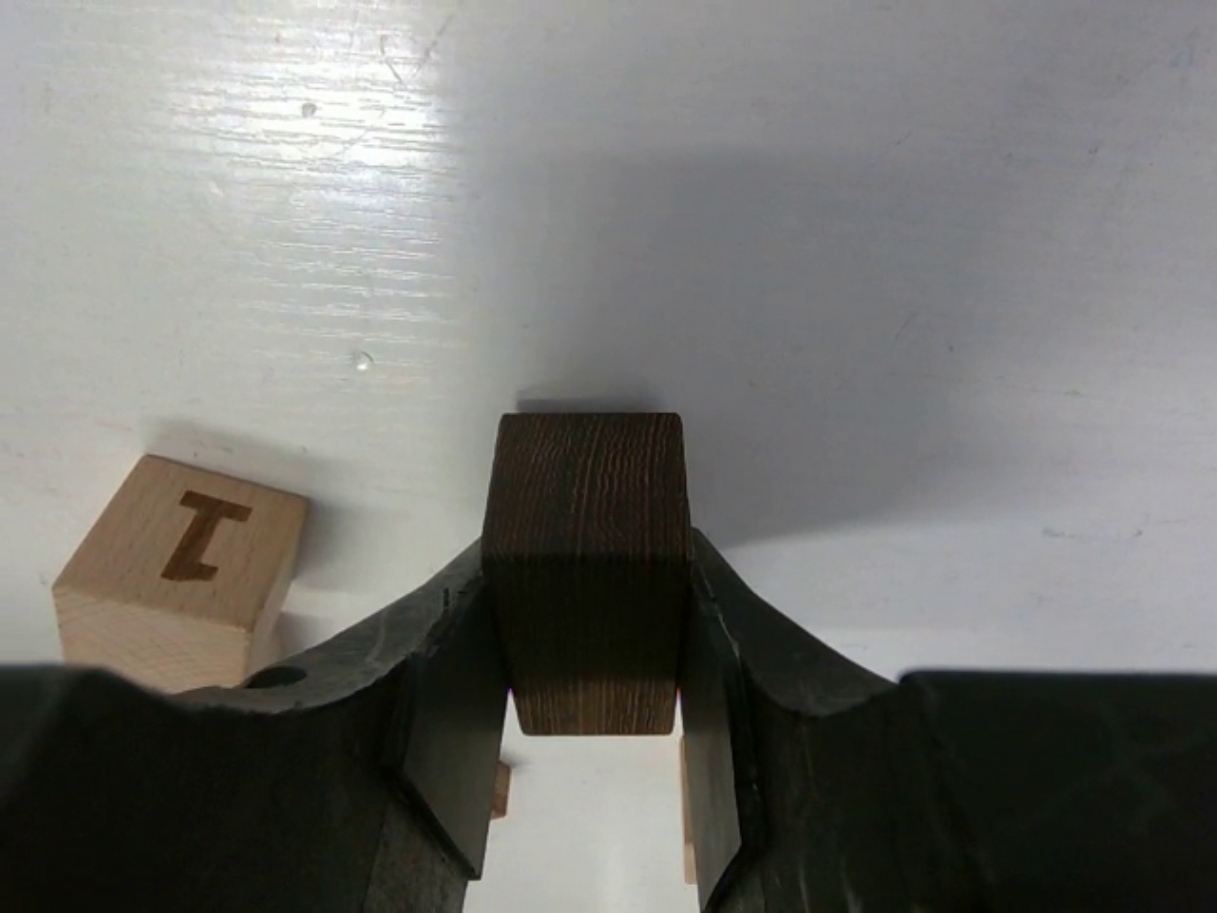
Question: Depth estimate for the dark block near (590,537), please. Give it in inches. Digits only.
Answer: 4.3

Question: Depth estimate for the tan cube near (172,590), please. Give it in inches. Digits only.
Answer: 4.8

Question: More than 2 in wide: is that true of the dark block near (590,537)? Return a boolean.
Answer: false

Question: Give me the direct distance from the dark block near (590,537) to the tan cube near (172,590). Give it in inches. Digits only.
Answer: 2.8

